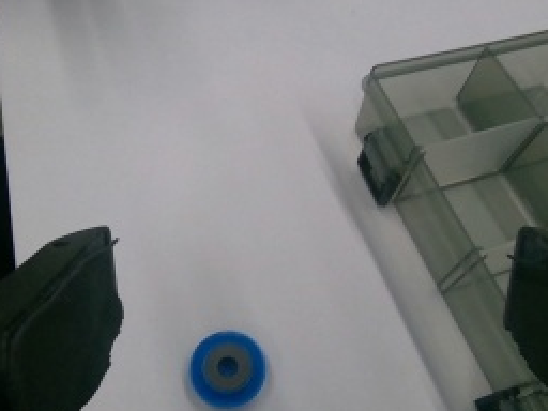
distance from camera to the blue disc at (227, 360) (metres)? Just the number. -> 0.182
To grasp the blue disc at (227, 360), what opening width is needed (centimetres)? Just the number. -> 2.8
